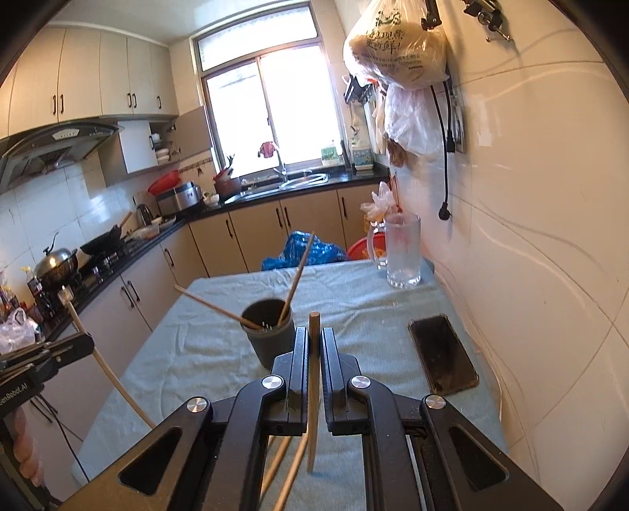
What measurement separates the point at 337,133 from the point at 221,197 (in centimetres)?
109.0

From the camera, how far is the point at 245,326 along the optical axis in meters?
0.348

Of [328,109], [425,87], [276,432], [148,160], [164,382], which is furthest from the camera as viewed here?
[328,109]

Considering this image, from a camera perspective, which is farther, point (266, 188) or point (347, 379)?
point (266, 188)

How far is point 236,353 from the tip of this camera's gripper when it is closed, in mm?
352

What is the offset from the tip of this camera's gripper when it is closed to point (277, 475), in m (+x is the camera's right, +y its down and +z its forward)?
(-0.041, 0.217, 0.089)

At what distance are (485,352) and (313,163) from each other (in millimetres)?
1867

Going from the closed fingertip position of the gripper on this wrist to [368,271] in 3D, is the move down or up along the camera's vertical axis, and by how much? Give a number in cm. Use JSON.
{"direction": "up", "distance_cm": 3.8}

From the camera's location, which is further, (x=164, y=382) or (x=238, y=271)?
(x=238, y=271)

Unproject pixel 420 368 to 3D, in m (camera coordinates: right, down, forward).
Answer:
(0.170, 0.150, 0.325)

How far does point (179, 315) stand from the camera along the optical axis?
1.892 ft

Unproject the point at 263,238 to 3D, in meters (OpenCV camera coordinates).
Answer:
(-0.319, -0.227, 1.616)

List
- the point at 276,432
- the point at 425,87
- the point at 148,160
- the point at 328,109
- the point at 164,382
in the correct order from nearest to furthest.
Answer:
the point at 276,432
the point at 164,382
the point at 425,87
the point at 148,160
the point at 328,109

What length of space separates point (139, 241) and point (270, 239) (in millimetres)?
907

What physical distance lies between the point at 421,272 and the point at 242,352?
44.5 cm

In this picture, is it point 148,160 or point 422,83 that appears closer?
point 422,83

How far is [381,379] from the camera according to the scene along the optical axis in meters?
0.325

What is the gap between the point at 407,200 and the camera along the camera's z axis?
105.4cm

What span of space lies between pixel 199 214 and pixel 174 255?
1.159 ft

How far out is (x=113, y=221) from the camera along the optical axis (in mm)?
1364

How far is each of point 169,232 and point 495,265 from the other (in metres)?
1.669

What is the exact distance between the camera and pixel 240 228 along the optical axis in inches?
62.71

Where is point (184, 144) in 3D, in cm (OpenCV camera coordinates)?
(-115.6, -116.9, 177.4)

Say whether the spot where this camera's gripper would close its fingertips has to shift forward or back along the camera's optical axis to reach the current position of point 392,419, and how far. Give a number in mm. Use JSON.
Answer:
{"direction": "back", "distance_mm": 73}

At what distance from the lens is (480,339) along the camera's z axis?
0.496m

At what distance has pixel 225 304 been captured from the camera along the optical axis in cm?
58.6

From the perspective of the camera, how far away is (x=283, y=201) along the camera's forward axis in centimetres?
148.3
